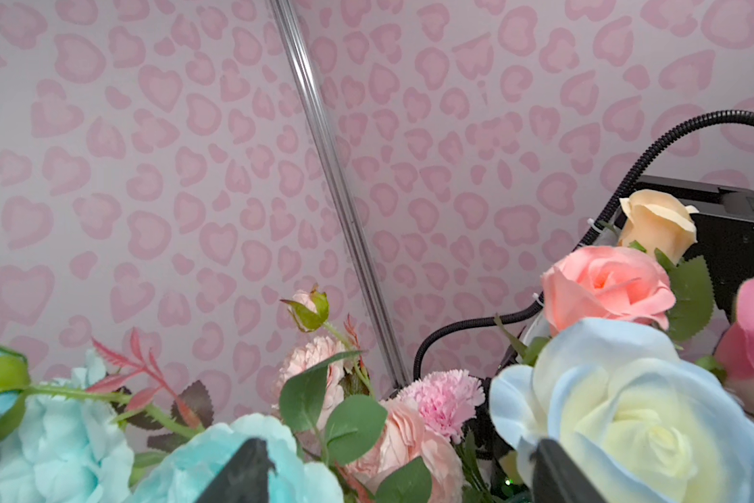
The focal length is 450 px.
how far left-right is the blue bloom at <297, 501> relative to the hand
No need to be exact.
3 cm left

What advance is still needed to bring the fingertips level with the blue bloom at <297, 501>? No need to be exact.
3 cm

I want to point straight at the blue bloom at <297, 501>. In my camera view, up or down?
down

